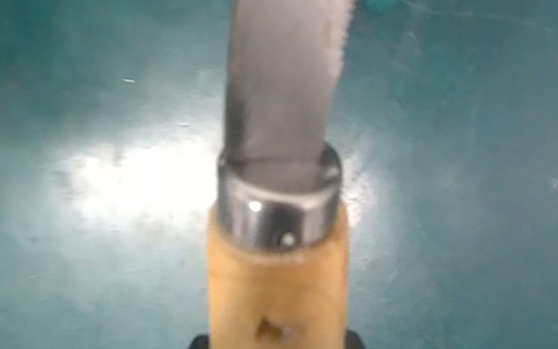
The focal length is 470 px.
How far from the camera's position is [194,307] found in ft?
0.725

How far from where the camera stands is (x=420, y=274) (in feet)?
0.666

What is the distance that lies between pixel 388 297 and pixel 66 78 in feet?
0.506

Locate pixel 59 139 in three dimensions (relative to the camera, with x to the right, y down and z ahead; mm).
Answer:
(-89, -14, 187)

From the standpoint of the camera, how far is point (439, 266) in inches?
7.91

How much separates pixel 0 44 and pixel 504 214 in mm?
200

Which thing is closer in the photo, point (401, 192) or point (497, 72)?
point (497, 72)

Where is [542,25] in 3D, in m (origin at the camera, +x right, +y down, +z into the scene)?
(0.086, -0.046, 0.155)

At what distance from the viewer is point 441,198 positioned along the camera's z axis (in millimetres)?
186

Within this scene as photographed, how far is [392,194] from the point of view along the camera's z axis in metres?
0.187

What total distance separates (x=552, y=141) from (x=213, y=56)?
0.405 ft

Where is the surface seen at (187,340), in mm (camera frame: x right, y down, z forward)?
(-43, 69, 230)

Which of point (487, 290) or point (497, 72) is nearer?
point (497, 72)

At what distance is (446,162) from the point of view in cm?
17.9

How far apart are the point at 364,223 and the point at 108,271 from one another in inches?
4.48

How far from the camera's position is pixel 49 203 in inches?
7.92

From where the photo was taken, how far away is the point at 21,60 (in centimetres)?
17.2

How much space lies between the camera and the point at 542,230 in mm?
190

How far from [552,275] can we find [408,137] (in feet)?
0.263

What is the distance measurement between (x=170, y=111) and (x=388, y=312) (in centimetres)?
12.1
